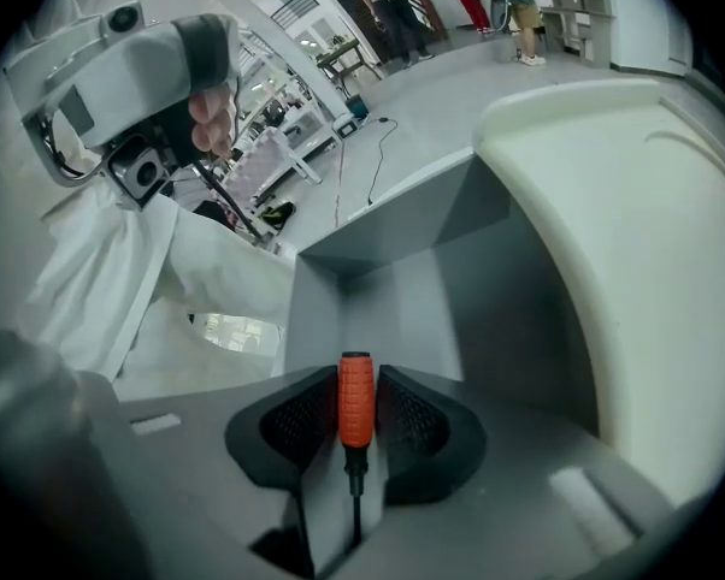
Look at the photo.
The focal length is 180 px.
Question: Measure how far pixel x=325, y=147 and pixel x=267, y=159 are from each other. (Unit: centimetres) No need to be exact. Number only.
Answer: 98

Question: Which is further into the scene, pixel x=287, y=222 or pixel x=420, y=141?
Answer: pixel x=287, y=222

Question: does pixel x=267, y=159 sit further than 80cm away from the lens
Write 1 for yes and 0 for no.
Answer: 1

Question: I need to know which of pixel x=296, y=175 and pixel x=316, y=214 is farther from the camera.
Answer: pixel x=296, y=175

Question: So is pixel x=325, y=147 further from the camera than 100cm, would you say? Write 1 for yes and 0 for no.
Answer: 1

